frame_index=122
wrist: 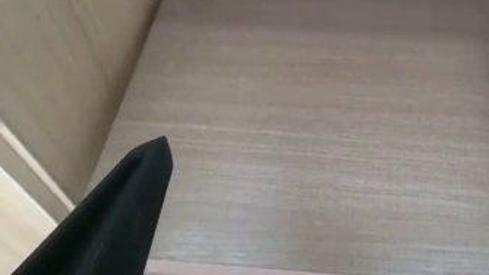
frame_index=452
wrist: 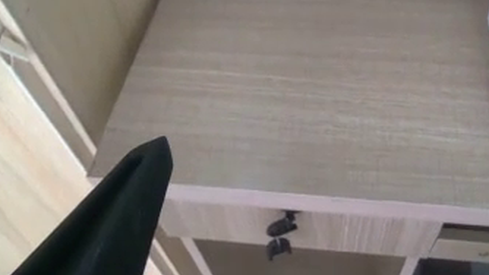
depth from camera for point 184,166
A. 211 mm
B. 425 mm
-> B
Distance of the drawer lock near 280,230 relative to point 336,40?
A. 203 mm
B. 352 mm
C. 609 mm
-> A
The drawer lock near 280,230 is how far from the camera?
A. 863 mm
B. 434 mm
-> B
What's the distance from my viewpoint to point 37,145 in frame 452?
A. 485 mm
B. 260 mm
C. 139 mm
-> A
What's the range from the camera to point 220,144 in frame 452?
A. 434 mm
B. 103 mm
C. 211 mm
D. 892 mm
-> A
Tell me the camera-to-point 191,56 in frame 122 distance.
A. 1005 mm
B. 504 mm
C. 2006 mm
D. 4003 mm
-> B
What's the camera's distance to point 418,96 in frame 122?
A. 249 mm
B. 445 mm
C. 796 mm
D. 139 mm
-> B
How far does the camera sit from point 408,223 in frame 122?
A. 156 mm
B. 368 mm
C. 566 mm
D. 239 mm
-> B
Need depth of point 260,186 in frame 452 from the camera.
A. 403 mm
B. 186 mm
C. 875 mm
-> A
